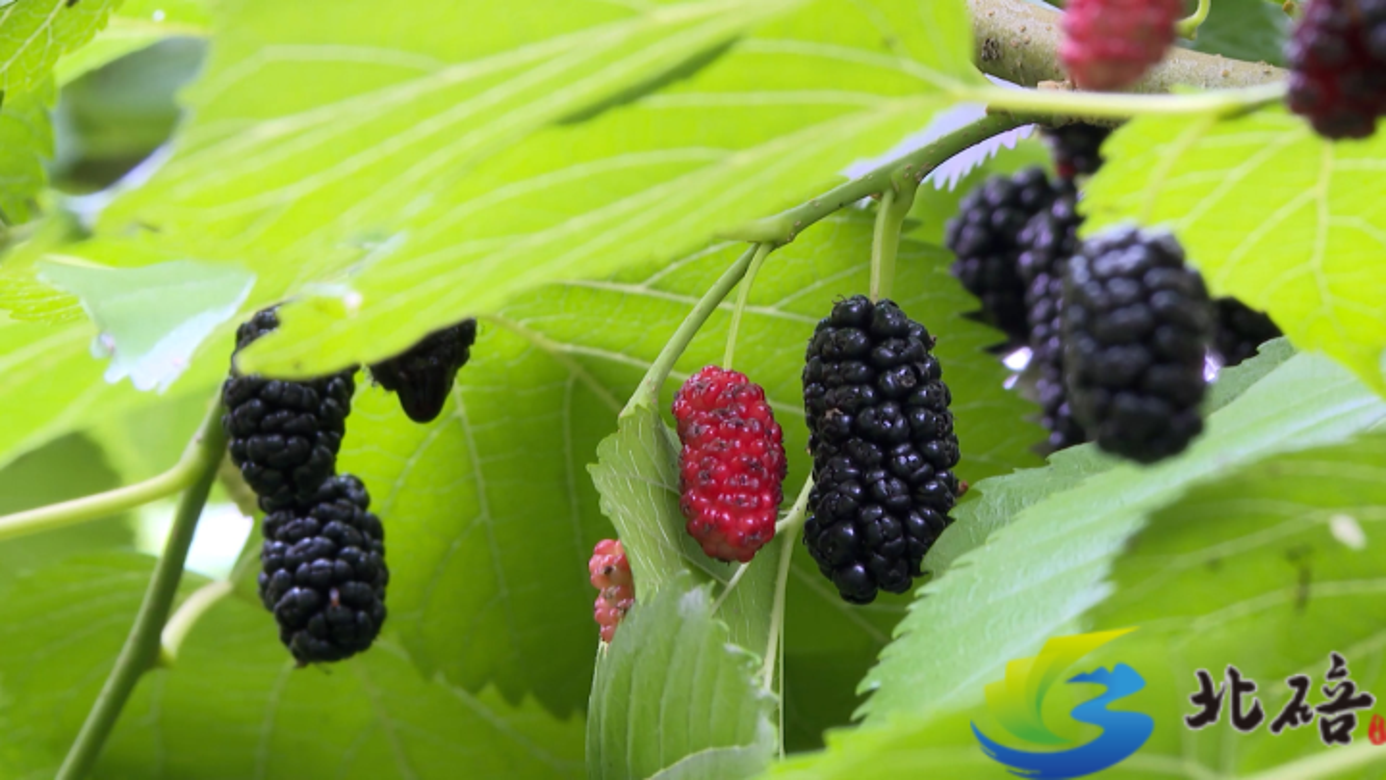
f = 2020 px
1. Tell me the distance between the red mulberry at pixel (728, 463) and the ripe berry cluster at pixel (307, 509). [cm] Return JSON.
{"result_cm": 5.6}
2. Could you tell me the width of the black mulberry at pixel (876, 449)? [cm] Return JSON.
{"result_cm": 1.3}
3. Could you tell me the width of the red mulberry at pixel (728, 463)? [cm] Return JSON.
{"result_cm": 1.0}
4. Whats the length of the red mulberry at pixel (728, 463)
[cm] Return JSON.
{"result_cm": 1.8}
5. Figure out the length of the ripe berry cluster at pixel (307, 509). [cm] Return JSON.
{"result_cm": 3.7}
